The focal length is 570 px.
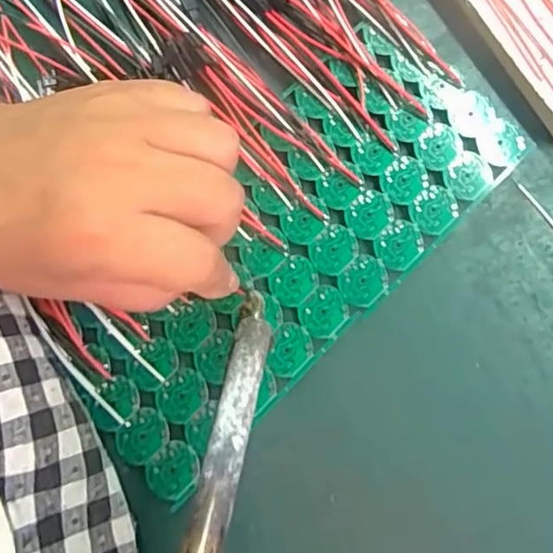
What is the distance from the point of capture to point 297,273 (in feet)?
0.854

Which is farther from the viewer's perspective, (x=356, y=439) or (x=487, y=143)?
(x=356, y=439)

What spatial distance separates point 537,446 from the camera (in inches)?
10.47

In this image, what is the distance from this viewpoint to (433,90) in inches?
9.78

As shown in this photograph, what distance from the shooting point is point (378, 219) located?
254 mm

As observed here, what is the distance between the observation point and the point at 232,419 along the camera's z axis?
220 millimetres

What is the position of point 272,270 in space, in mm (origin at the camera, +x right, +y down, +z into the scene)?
(0, -6, 261)

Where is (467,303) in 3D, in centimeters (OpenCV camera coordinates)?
(8.7, 1.0, 26.3)

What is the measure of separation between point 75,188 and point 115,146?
1.9 cm

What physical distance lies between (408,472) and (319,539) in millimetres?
46

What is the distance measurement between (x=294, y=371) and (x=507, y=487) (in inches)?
4.14

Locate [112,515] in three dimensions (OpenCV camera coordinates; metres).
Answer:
(-0.058, 0.083, 0.251)

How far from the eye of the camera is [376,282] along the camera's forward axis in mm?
256

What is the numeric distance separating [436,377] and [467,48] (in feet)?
0.506

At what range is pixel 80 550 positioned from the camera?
24.4 centimetres

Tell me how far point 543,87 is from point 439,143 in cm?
5.7

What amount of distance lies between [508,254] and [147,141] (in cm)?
16.5

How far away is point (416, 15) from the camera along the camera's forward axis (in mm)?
252

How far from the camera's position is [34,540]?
0.767ft
